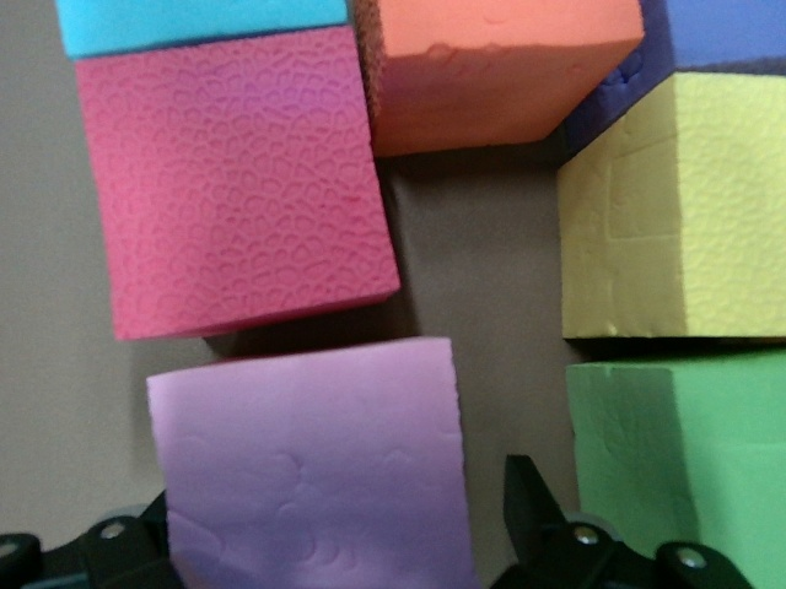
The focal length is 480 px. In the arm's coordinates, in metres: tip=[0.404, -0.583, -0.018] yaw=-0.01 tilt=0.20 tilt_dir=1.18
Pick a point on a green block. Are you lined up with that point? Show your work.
Green block: at (680, 438)
Where the gripper would land: (366, 479)
Gap right in the image ≈ 0.071 m
Gap up in the image ≈ 0.024 m
Image right, in the arm's axes = (cos(yaw), sin(yaw)) = (cos(-0.01), sin(-0.01)) = (1.000, -0.010)
Image up, in the arm's axes = (-sin(yaw), cos(yaw)) = (0.010, 1.000)
Move = gap right · image right + gap up · image up = 0.071 · (1.000, -0.010) + 0.024 · (0.010, 1.000) = (0.071, 0.023) m
Goal = tip + move = (0.404, -0.583) + (0.071, 0.023) = (0.475, -0.560) m
Distance to move = √(0.071² + 0.023²) = 0.075 m
Lined up (within 0.02 m)? 0.075 ≥ 0.02, so no
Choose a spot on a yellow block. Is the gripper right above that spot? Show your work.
Yellow block: at (672, 201)
Where the gripper would land: (366, 479)
Gap right in the image ≈ 0.070 m
Gap up in the image ≈ 0.078 m
Image right, in the arm's axes = (cos(yaw), sin(yaw)) = (cos(-0.01), sin(-0.01)) = (1.000, -0.010)
Image up, in the arm's axes = (-sin(yaw), cos(yaw)) = (0.010, 1.000)
Move = gap right · image right + gap up · image up = 0.070 · (1.000, -0.010) + 0.078 · (0.010, 1.000) = (0.071, 0.077) m
Goal = tip + move = (0.404, -0.583) + (0.071, 0.077) = (0.475, -0.506) m
Distance to move = √(0.071² + 0.077²) = 0.105 m
Lined up (within 0.02 m)? 0.105 ≥ 0.02, so no
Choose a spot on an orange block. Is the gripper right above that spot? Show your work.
Orange block: at (464, 73)
Where the gripper would land: (366, 479)
Gap right in the image ≈ 0.026 m
Gap up in the image ≈ 0.112 m
Image right, in the arm's axes = (cos(yaw), sin(yaw)) = (cos(-0.01), sin(-0.01)) = (1.000, -0.010)
Image up, in the arm's axes = (-sin(yaw), cos(yaw)) = (0.010, 1.000)
Move = gap right · image right + gap up · image up = 0.026 · (1.000, -0.010) + 0.112 · (0.010, 1.000) = (0.027, 0.112) m
Goal = tip + move = (0.404, -0.583) + (0.027, 0.112) = (0.431, -0.471) m
Distance to move = √(0.027² + 0.112²) = 0.115 m
Lined up (within 0.02 m)? 0.115 ≥ 0.02, so no
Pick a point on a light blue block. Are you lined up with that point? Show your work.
Light blue block: at (100, 27)
Where the gripper would land: (366, 479)
Gap right in the image ≈ -0.055 m
Gap up in the image ≈ 0.114 m
Image right, in the arm's axes = (cos(yaw), sin(yaw)) = (cos(-0.01), sin(-0.01)) = (1.000, -0.010)
Image up, in the arm's axes = (-sin(yaw), cos(yaw)) = (0.010, 1.000)
Move = gap right · image right + gap up · image up = -0.055 · (1.000, -0.010) + 0.114 · (0.010, 1.000) = (-0.054, 0.115) m
Goal = tip + move = (0.404, -0.583) + (-0.054, 0.115) = (0.350, -0.468) m
Distance to move = √((-0.054)² + 0.115²) = 0.127 m
Lined up (within 0.02 m)? 0.127 ≥ 0.02, so no
